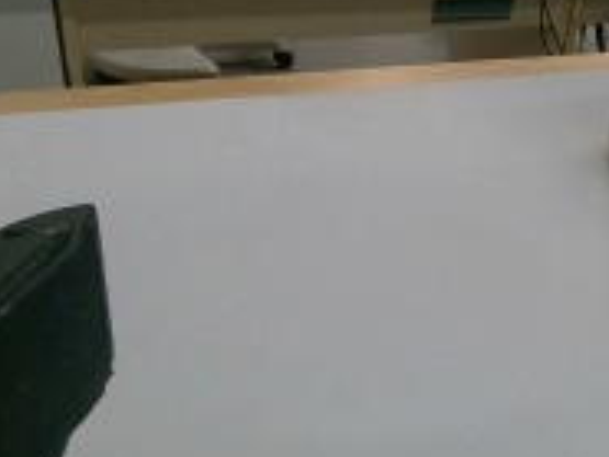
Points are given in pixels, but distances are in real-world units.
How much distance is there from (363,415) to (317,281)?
0.077 m

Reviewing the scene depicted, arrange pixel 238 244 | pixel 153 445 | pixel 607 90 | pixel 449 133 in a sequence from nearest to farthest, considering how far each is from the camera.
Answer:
1. pixel 153 445
2. pixel 238 244
3. pixel 449 133
4. pixel 607 90

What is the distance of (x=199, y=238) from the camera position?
1.094ft

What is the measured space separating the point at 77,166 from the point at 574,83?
357 millimetres

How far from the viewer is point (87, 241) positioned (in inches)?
3.53

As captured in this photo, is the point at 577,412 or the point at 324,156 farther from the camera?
the point at 324,156

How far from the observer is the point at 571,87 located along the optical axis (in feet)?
1.691

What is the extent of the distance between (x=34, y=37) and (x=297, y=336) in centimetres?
127.0

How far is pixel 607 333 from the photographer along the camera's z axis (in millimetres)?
277

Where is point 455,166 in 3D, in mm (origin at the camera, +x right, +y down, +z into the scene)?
(86, -36, 399)

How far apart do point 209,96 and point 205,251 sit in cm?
23.4

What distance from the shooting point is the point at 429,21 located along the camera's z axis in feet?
5.313

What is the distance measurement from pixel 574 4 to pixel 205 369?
67.05 inches

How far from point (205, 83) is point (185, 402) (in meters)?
0.348

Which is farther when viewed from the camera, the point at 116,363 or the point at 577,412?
the point at 116,363

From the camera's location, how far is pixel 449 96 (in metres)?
0.491

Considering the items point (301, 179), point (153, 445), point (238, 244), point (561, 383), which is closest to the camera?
point (153, 445)

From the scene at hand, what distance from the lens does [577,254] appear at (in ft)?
1.065

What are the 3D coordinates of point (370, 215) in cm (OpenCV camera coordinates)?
(3.3, -0.7, 35.4)

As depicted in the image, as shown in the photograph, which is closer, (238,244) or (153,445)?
(153,445)

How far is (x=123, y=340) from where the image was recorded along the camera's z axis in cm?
27.5

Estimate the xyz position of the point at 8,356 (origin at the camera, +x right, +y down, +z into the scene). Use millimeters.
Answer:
(-29, 13, 74)

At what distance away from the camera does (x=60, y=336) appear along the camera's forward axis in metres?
0.084
